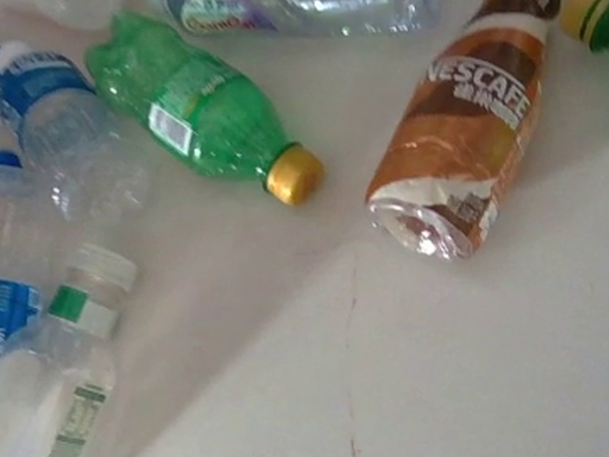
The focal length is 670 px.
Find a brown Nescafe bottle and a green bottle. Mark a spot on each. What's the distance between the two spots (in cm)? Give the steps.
Brown Nescafe bottle: pixel (457, 143), depth ≈ 28.3 cm
Green bottle: pixel (195, 109), depth ≈ 35.6 cm
Gap in the image plane ≈ 12.1 cm
Depth gap = 35.6 - 28.3 = 7.3 cm
Total distance = √(gap in the image plane² + depth gap²) = √(12.1² + 7.3²) = 14.1 cm
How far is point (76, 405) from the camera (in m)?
0.413
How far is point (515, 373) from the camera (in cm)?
30.5
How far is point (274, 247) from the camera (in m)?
0.378
